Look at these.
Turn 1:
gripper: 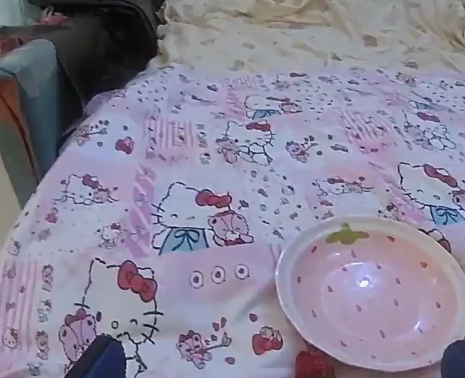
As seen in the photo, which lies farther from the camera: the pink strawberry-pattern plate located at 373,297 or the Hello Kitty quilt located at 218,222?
the Hello Kitty quilt
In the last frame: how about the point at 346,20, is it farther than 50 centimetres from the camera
yes
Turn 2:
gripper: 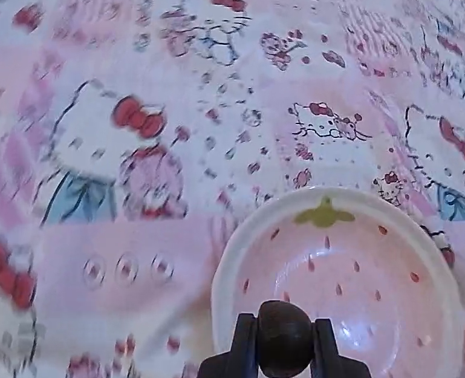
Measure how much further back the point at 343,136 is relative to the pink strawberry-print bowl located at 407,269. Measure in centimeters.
5.2 centimetres
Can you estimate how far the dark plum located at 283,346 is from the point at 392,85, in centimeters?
36.0 centimetres
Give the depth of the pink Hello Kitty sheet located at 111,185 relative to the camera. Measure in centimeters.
24.6 centimetres
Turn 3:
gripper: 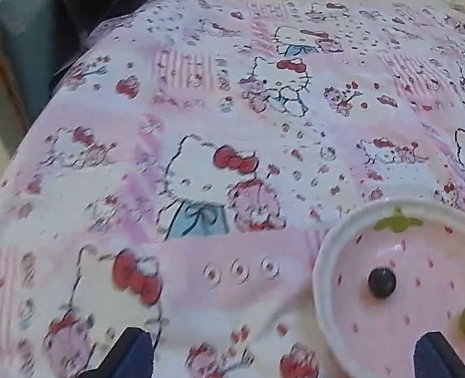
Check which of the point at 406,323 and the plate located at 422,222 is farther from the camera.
the plate located at 422,222
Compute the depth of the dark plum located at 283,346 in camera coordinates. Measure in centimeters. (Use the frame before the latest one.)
10.5 centimetres
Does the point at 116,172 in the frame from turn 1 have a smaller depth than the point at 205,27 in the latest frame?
yes
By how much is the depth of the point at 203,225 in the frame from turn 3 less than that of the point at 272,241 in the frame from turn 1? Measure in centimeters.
8.5 centimetres
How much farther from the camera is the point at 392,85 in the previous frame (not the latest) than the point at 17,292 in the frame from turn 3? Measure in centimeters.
12.0 centimetres
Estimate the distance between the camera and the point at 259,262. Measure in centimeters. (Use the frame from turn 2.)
25.4 centimetres
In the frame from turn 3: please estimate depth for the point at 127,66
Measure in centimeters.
42.6 centimetres
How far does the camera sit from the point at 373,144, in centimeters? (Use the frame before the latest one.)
32.6 centimetres
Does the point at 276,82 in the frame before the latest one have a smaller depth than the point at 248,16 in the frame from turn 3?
yes
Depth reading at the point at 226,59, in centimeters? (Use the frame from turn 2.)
35.3 centimetres
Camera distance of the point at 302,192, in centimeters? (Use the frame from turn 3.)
34.1 centimetres
